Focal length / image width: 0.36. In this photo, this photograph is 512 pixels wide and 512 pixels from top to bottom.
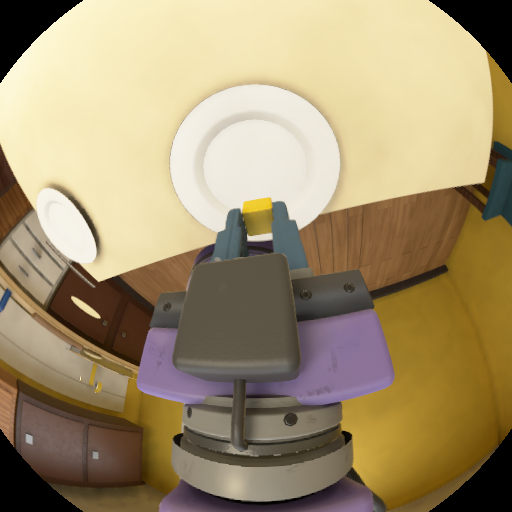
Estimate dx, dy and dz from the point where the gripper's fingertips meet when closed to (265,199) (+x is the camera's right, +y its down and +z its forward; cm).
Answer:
(0.6, -1.8, 0.3)

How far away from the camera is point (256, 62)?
14.7cm

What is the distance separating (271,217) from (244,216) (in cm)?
2.2

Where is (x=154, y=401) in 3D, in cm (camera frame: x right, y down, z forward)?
(-141.8, 203.3, 175.9)

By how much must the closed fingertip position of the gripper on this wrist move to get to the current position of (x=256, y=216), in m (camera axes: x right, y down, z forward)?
(-0.002, -0.001, -0.004)

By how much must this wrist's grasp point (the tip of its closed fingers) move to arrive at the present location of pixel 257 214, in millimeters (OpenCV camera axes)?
(-1, -2, -5)

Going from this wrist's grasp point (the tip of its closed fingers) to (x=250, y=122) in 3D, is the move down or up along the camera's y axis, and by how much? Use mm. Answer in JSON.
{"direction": "up", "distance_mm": 150}

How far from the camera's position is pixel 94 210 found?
0.295 m

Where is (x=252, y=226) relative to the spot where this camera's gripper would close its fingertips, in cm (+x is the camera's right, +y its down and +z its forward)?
(-0.6, 0.6, 0.3)

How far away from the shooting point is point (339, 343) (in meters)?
0.051

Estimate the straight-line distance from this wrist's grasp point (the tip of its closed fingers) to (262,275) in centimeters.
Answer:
11.0

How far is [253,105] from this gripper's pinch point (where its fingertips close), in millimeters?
163

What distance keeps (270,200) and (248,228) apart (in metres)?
0.031

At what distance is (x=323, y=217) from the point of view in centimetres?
121.9

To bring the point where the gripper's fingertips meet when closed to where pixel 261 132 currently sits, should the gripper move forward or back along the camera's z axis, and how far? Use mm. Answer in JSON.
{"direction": "forward", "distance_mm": 64}

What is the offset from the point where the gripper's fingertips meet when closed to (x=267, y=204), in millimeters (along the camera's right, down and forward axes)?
(7, -11, -4)

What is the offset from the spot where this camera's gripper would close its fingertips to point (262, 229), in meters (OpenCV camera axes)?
(0.003, 0.009, 0.006)

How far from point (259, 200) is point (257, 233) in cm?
2.9

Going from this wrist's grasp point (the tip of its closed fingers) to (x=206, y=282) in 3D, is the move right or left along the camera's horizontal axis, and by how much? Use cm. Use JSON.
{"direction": "left", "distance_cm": 1.7}

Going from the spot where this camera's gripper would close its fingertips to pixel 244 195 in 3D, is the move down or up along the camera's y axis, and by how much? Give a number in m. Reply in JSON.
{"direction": "up", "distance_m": 0.067}
